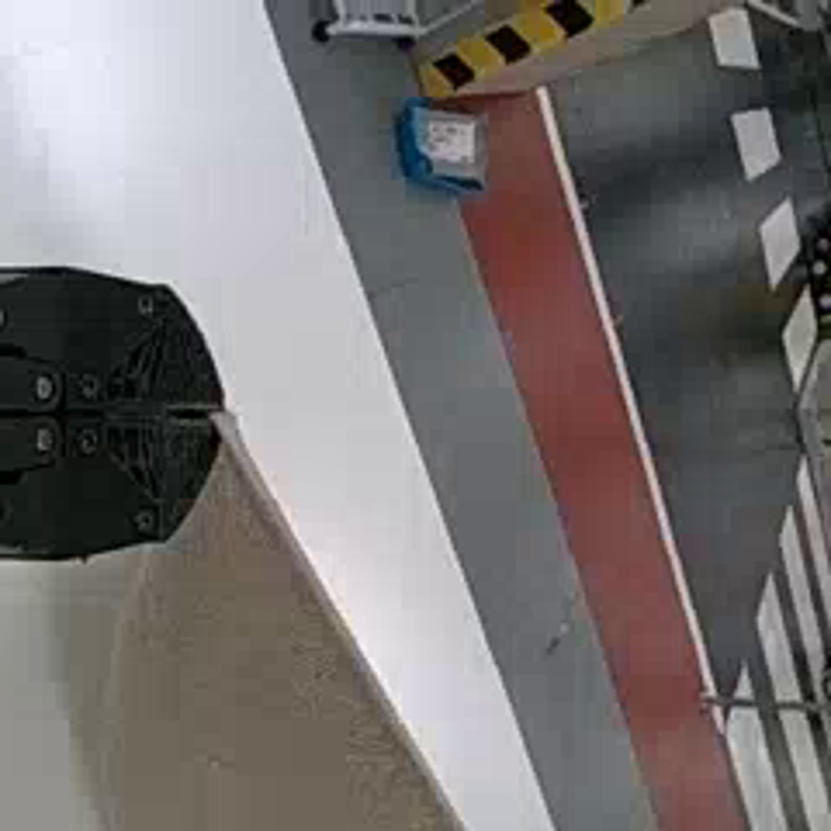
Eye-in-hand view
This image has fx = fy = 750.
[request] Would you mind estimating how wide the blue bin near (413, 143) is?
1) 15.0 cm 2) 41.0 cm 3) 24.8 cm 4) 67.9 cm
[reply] 3) 24.8 cm
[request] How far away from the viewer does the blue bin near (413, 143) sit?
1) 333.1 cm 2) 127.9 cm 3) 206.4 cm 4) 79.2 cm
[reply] 3) 206.4 cm
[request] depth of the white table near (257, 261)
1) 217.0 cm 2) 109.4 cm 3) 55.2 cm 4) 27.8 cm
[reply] 3) 55.2 cm
